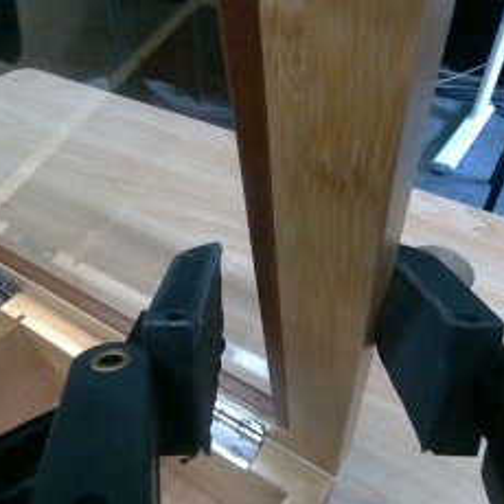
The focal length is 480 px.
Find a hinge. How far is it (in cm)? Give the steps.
Location: (235, 430)
Edge pixels: (221, 453), (245, 414)
Span in pixels = sqrt((245 - 221)**2 + (453 - 414)**2) = 46 px
Real span ~ 1.6 cm
Depth = focal length * real span / span in pixels = 480 * 1.6 / 46 = 16.7 cm
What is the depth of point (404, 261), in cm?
9.1
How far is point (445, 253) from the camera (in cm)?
34.4
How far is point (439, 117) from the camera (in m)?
1.73
